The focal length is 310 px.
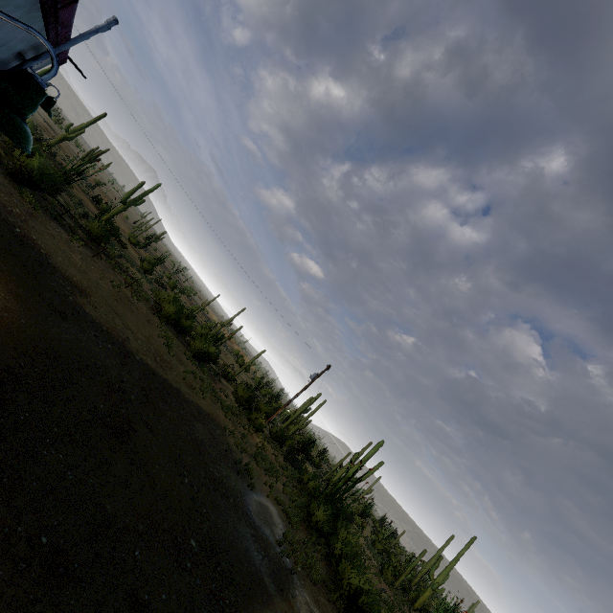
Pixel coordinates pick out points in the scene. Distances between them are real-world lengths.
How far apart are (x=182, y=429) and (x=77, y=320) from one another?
5.26 metres

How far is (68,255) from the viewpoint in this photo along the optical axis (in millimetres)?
14047

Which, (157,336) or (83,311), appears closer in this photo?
(83,311)

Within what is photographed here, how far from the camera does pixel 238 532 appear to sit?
32.3 ft

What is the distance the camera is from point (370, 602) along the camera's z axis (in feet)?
43.8

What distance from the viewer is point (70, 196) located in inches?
1282

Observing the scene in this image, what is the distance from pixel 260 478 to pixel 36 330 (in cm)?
1360

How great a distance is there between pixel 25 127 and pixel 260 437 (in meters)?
24.6

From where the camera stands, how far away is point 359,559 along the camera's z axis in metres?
18.2

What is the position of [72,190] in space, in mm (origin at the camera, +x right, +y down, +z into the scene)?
(-29631, -14725, 38781)

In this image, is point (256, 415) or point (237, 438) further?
point (256, 415)

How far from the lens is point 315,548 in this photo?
1608 cm

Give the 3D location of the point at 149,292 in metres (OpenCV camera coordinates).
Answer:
(-16.06, -1.42, 31.44)

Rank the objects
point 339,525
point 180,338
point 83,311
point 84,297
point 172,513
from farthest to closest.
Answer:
point 180,338 → point 339,525 → point 84,297 → point 83,311 → point 172,513

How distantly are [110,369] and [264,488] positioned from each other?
434 inches

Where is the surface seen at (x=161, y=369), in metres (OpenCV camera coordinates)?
(-7.00, 3.03, 14.78)

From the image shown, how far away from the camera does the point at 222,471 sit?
40.5 ft

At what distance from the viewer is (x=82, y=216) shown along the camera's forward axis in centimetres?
2794

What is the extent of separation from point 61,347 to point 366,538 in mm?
45463

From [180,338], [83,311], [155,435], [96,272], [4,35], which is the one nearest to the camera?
[4,35]

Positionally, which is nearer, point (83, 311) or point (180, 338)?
point (83, 311)

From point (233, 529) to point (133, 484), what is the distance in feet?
14.8

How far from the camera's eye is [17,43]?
11.5 feet
